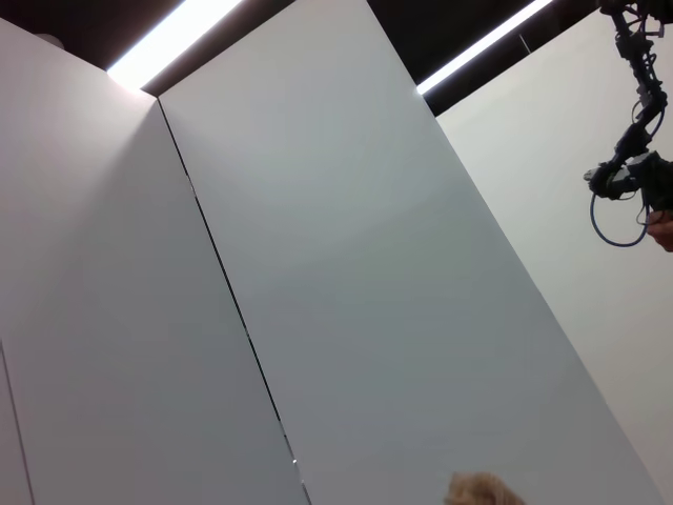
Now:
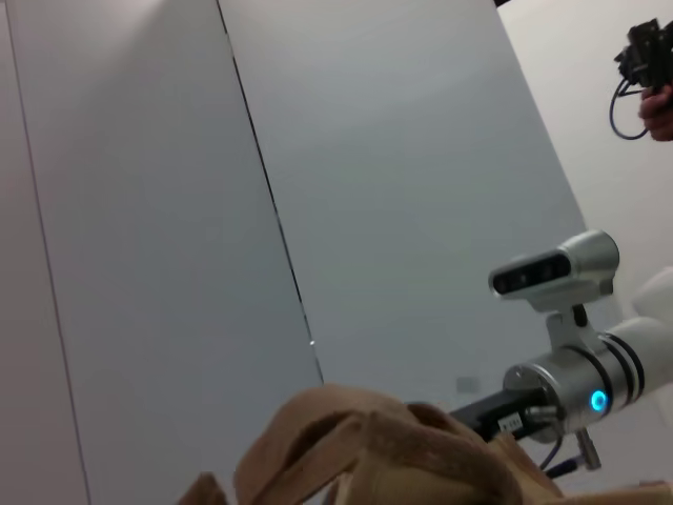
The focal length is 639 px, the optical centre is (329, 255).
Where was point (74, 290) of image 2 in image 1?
[48, 466]
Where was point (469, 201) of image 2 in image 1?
[445, 316]
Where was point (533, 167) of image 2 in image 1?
[502, 278]
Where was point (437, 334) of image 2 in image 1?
[433, 457]
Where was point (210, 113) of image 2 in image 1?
[178, 254]
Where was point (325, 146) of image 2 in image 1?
[295, 275]
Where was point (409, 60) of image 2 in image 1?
[368, 186]
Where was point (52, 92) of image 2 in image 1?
[17, 258]
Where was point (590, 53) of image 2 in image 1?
[530, 153]
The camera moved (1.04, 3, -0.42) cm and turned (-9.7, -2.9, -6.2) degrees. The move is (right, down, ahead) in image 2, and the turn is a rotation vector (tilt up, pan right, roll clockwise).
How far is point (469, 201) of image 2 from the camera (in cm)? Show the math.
Same point in image 1: (445, 316)
Lens distortion: small
With the camera's turn undone = (445, 316) rotated by (9.7, 2.9, 6.2) degrees = (477, 222)
Shift in y = 222 - 201 = 21 px
Pixels from centre = 222 - 255 = -33 px
Depth = (focal length * move down - pixels from centre * move ahead) / shift = (639 * 3 - (-33) * (-0.42)) / 21 = (1917 - 13.86) / 21 = 1903.14 / 21 = 90.6 cm
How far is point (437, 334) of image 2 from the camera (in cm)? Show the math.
Same point in image 1: (433, 457)
Lens distortion: small
With the camera's turn undone = (433, 457) rotated by (9.7, 2.9, 6.2) degrees = (446, 356)
Shift in y = 356 - 334 = 22 px
Pixels from centre = 356 - 255 = 101 px
Depth = (focal length * move down - pixels from centre * move ahead) / shift = (639 * 3 - 101 * (-0.42)) / 22 = (1917 - (-42.42)) / 22 = 1959.42 / 22 = 89.1 cm
